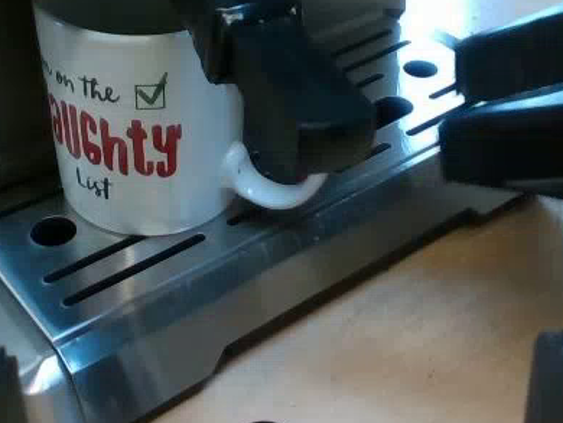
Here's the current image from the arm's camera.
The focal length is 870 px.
How far off is the spot at pixel column 250, row 283 from whoever took this picture? Measure in centimeters. Tell me briefly.
Close to 35.4 centimetres.

Is the spot at pixel column 469, row 150 farther from the camera than the spot at pixel column 97, row 191, or is it the other way around? Tell me briefly.
The spot at pixel column 97, row 191, I'd say.

Would you say the spot at pixel column 253, row 29 or the spot at pixel column 81, row 35 is farther from the camera? Answer in a sentence.
The spot at pixel column 81, row 35 is more distant.

Quick one: the spot at pixel column 91, row 192 nearer the lens than the spot at pixel column 475, row 282? Reply YES or NO.
YES

